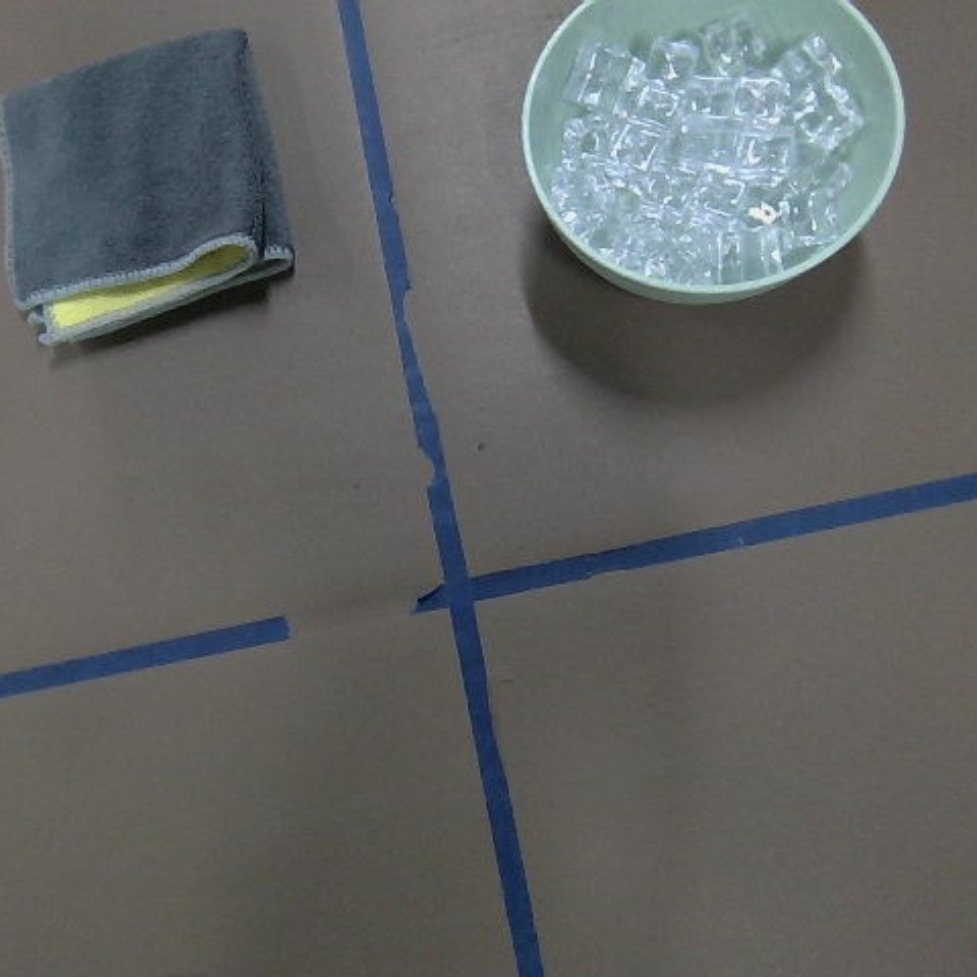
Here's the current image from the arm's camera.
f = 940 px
**Question:** Which way should the gripper drift, right or left, to bump into the grey cloth at (137, 153)?
**Answer:** left

**Question:** Should the operator aim the camera further right or left to push the grey cloth at (137, 153) out of the frame sooner?
**Answer:** right

